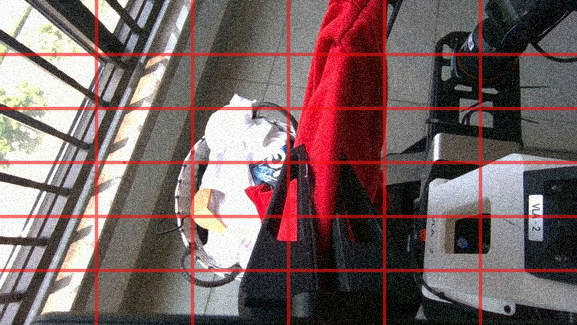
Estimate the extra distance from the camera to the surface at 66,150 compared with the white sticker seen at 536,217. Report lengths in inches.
20.2
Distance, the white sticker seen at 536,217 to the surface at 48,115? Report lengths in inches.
37.0
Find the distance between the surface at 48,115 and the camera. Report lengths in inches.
28.0
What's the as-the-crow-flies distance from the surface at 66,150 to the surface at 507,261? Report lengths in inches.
37.2
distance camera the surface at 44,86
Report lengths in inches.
27.1
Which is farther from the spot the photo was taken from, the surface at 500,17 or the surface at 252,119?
surface at 252,119
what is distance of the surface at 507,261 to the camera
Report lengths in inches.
10.8
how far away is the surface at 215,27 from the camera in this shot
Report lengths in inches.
45.2
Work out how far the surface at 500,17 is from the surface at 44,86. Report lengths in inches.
36.7
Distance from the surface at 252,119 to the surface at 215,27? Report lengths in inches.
25.7
